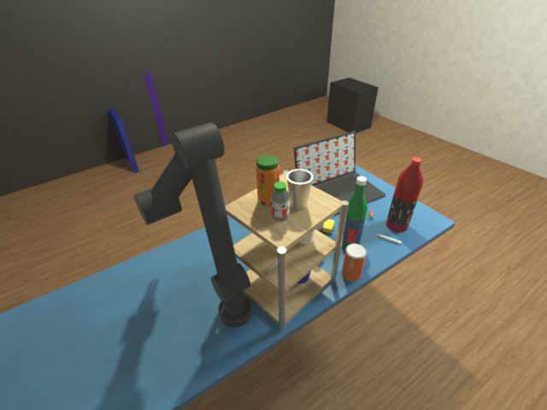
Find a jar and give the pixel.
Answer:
(267,178)

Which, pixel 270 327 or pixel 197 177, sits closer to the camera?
pixel 197 177

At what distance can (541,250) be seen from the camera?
7.152 feet

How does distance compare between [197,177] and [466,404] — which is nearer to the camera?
[197,177]

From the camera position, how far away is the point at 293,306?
38.62 inches

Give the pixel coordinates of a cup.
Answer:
(299, 189)

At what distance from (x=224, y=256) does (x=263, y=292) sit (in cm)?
28.9

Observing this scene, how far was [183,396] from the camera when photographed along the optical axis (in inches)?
31.46

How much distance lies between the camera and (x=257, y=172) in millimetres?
801

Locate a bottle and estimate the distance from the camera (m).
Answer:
(355, 215), 1.075 m

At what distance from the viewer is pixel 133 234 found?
7.832 ft

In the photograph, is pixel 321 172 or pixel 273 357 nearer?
pixel 321 172

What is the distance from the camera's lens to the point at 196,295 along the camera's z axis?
103.7 centimetres

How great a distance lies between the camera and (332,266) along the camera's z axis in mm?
1026

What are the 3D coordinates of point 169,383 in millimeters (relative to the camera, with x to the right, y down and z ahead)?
(-274, 473, 824)

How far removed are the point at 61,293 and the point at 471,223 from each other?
2.631 m

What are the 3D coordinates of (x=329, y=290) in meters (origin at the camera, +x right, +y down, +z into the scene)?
(0.187, 0.287, 1.043)

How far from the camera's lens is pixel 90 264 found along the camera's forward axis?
7.088 feet

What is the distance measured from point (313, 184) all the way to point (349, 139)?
0.919 feet

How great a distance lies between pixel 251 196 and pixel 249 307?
13.61 inches
